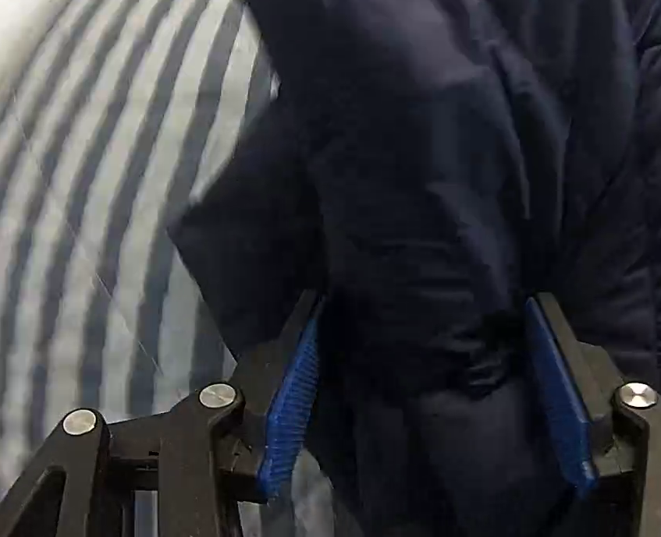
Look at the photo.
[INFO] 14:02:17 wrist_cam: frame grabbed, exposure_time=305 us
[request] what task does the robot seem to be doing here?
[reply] Handling or folding dark fabric
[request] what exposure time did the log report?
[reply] The log reported an exposure time of 305 us.
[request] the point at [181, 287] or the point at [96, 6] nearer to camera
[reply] the point at [181, 287]
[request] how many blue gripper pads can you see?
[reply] There are two blue pads.
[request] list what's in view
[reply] A dark navy piece of fabric, a striped cloth surface, and two black gripper fingers with blue pads.
